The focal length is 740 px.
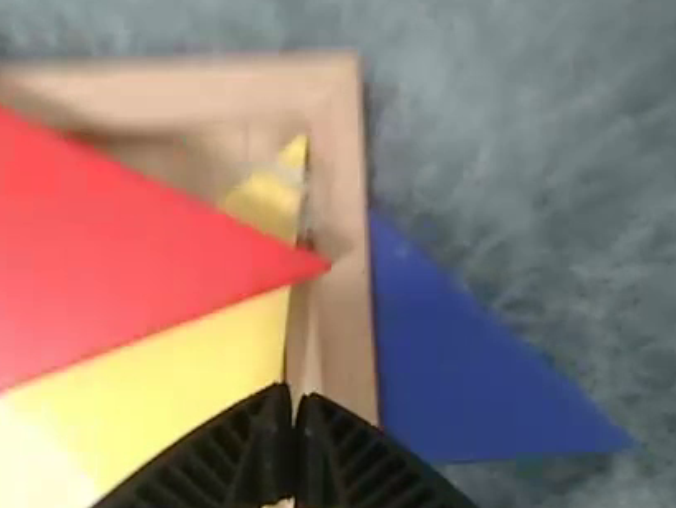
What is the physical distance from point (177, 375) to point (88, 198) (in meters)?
0.036

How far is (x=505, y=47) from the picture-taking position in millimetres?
140

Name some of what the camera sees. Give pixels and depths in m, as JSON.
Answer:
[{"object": "yellow triangle", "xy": [159, 395], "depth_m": 0.135}, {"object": "dark blue triangle", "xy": [464, 360], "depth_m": 0.137}]

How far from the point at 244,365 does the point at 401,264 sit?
0.034m

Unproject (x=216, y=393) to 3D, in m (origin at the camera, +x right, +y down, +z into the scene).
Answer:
(-0.022, 0.026, 0.136)

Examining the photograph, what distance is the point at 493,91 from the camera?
14.1 centimetres

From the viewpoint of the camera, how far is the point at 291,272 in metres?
0.126

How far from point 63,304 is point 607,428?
100 millimetres

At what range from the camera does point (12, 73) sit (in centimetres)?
13.1

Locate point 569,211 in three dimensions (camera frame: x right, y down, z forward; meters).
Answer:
(0.044, -0.008, 0.143)

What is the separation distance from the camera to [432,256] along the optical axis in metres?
0.142

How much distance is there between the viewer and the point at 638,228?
144 millimetres

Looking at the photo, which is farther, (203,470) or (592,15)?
(592,15)

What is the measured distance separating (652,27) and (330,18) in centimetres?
6.0

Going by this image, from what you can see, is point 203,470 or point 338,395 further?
point 338,395

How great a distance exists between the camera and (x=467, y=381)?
0.137 m

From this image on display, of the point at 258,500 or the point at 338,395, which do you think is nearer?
the point at 258,500

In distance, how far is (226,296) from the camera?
0.124 m
